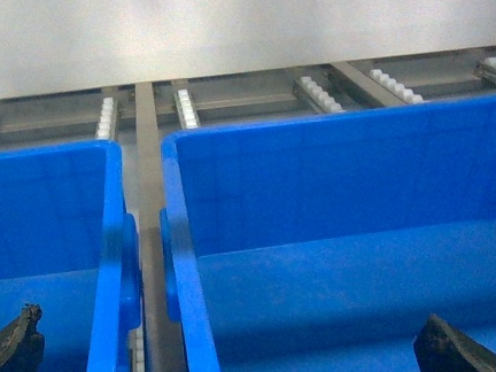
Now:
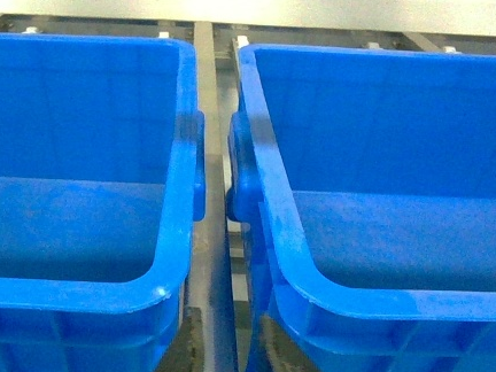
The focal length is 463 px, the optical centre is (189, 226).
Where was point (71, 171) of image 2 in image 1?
[29, 268]
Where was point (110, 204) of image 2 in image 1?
[70, 295]
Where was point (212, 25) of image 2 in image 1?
[153, 85]
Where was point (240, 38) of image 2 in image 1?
[181, 92]
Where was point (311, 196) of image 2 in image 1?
[259, 253]
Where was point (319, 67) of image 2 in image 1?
[238, 143]
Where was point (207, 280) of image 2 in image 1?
[166, 361]
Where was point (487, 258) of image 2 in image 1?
[425, 288]
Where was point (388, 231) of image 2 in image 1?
[332, 276]
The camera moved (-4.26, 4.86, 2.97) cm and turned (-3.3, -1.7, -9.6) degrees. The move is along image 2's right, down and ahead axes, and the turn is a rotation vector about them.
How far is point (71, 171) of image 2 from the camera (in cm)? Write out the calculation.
Match in image 1: (29, 268)
Lens distortion: small
With the camera's turn undone = (29, 268) rotated by (3.3, 1.7, 9.6) degrees = (42, 215)
Disparity in y = 215 − 171 = 44 px
Pixels from centre = 215 − 226 = -11 px
Depth = (focal length × move down − pixels from centre × move ahead) / disparity = (463 × 4.86 − (-11) × 2.97) / 44 = (2250.18 − (-32.67)) / 44 = 2282.85 / 44 = 51.9 cm
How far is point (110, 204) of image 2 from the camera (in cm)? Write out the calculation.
Match in image 1: (70, 295)
Lens distortion: small
With the camera's turn undone = (70, 295) rotated by (3.3, 1.7, 9.6) degrees = (78, 248)
Disparity in y = 248 − 204 = 44 px
Pixels from centre = 248 − 226 = 22 px
Depth = (focal length × move down − pixels from centre × move ahead) / disparity = (463 × 4.86 − 22 × 2.97) / 44 = (2250.18 − 65.34) / 44 = 2184.84 / 44 = 49.7 cm
